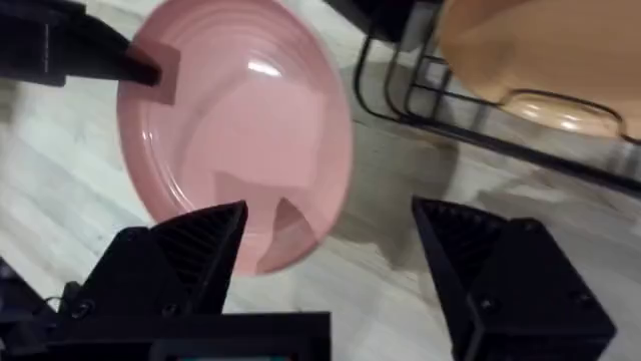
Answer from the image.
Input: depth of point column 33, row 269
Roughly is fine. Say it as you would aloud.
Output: Sixty-five centimetres
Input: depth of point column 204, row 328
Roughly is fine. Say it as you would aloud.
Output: Ten centimetres
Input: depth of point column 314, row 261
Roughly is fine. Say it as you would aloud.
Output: Thirty-nine centimetres
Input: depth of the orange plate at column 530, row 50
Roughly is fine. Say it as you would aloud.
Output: Twenty-five centimetres
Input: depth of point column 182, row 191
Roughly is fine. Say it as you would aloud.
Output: Twenty-six centimetres
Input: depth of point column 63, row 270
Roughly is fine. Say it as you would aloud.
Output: Sixty centimetres
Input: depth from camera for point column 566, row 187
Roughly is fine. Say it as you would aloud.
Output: Twenty-nine centimetres
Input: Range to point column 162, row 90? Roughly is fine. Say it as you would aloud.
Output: Twenty-five centimetres
